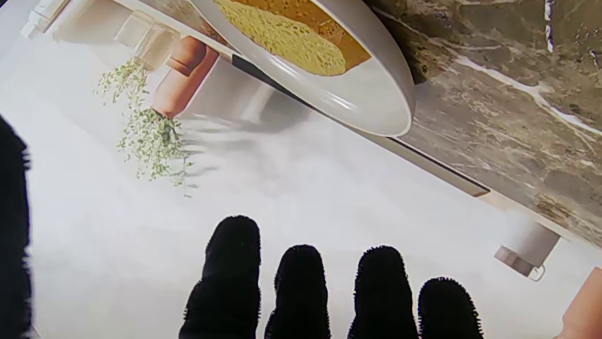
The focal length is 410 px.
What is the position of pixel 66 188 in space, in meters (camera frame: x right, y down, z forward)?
(-0.466, 0.038, 0.782)

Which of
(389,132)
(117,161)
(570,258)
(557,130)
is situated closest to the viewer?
(557,130)

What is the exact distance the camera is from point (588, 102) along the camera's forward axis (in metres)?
0.252

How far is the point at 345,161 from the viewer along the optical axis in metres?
0.675

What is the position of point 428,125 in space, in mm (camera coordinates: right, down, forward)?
(131, -44, 437)

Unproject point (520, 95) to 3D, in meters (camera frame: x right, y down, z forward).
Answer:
(0.147, -0.048, 0.289)

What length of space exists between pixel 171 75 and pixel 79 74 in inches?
8.98

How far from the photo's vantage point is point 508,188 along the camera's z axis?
466mm

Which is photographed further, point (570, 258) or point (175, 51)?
point (175, 51)

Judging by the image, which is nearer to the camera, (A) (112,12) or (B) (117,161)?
(B) (117,161)

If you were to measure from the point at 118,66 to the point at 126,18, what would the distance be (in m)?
0.115

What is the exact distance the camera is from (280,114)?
729 millimetres

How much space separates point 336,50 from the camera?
0.316 metres

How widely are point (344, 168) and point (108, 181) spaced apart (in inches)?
17.74

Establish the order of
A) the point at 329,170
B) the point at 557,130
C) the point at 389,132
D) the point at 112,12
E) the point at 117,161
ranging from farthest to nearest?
the point at 112,12 > the point at 117,161 > the point at 329,170 > the point at 389,132 > the point at 557,130

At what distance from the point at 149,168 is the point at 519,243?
2.038ft

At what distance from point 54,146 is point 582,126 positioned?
2.898 feet

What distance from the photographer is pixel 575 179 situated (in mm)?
351

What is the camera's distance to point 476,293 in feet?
1.869

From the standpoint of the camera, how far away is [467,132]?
400 millimetres

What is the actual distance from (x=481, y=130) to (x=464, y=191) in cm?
26.1

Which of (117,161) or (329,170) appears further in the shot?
(117,161)

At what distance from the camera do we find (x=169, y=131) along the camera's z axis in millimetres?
772
